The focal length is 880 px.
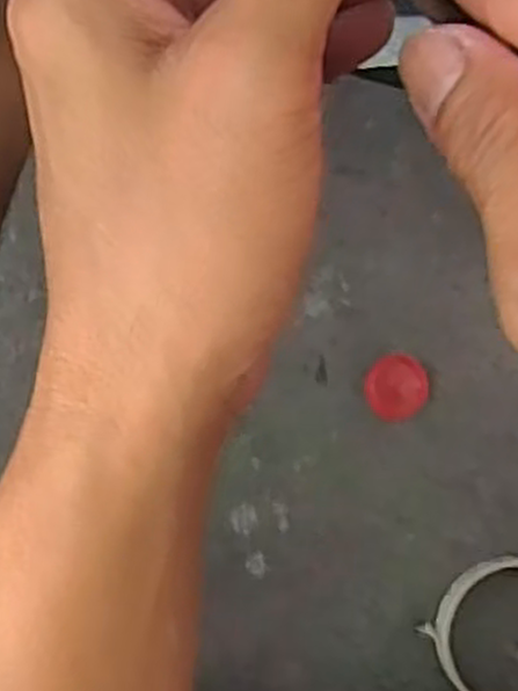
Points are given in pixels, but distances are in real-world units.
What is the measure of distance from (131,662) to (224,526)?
0.935ft

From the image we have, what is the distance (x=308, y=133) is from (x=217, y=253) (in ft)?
0.095

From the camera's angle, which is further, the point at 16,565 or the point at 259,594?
the point at 259,594

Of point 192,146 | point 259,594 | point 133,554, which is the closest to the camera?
point 192,146

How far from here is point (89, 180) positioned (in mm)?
176

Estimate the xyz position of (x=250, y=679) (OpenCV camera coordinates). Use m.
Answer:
(-0.004, 0.185, 0.474)

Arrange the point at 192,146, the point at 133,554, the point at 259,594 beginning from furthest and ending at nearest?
the point at 259,594, the point at 133,554, the point at 192,146

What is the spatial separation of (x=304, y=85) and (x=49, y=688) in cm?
13.3

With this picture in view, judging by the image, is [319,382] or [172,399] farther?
[319,382]

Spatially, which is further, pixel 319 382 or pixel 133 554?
pixel 319 382

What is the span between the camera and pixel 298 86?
16.9 centimetres

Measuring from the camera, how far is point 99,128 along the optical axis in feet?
0.573

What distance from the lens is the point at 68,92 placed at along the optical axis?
17.8 cm

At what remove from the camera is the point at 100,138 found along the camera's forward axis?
17.4cm

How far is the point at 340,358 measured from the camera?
0.484 m

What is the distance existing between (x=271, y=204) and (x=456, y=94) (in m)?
0.045

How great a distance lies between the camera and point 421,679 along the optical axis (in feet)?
1.562

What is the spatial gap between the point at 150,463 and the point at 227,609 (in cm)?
31.7

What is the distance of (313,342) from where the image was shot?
0.485m

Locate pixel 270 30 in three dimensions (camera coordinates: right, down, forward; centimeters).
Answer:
(0.2, -5.6, 16.4)

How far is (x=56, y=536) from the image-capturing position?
17.7cm

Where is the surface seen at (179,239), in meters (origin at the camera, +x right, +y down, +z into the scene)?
(-0.015, -0.020, 0.168)

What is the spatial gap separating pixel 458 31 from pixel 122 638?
5.72 inches
